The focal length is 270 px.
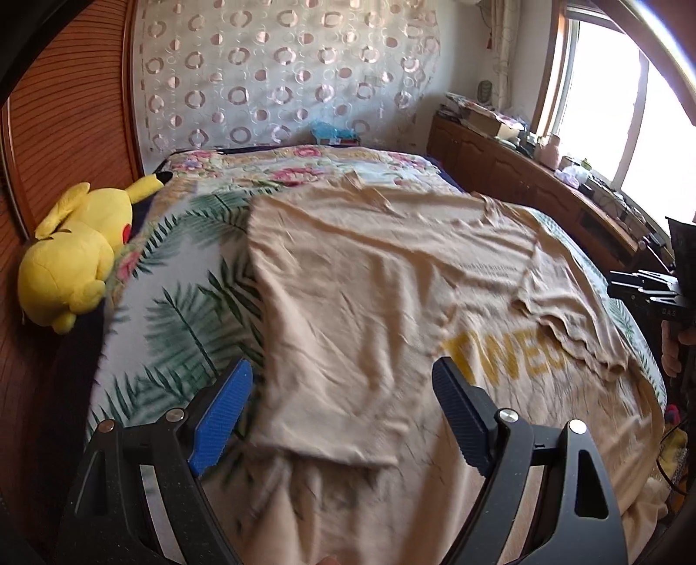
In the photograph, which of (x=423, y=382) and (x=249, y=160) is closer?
(x=423, y=382)

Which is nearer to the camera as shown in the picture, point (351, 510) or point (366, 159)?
point (351, 510)

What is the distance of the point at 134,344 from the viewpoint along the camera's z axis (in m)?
0.153

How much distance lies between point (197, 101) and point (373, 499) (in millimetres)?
2182

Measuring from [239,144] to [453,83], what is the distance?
1847 mm

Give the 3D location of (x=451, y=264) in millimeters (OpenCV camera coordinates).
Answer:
(100, -25, 228)

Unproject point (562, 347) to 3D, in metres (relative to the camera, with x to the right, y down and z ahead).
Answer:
(0.212, 0.053, 0.189)

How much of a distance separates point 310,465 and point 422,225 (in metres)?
0.266

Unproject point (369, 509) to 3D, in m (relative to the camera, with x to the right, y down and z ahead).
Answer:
(0.015, 0.113, 0.105)

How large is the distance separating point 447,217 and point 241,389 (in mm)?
313

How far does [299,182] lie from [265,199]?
767 millimetres

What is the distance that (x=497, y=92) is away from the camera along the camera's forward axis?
55.94 inches

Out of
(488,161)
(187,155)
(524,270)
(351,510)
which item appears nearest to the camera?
(351,510)

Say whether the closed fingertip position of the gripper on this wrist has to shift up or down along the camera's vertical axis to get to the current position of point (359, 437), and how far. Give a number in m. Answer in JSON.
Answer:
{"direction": "down", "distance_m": 0.044}

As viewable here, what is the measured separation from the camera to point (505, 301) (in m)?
0.223

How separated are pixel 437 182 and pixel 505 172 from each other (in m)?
0.619

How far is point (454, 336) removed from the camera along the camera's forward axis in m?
0.189

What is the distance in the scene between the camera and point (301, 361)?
14.6 centimetres

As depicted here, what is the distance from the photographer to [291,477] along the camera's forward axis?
0.110m

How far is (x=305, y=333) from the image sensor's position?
0.547ft

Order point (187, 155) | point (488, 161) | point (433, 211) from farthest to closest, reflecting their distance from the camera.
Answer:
point (488, 161) > point (187, 155) > point (433, 211)

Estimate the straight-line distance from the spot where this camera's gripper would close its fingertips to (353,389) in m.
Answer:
0.031

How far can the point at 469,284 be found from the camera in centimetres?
23.0

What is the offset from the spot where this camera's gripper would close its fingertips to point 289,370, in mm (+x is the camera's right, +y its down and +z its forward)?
(-28, 8, 11)

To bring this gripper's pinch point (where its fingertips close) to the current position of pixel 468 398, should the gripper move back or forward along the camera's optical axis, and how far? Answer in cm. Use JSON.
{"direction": "back", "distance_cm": 5.2}

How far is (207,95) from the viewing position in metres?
1.341

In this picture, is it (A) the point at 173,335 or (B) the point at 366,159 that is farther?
(B) the point at 366,159
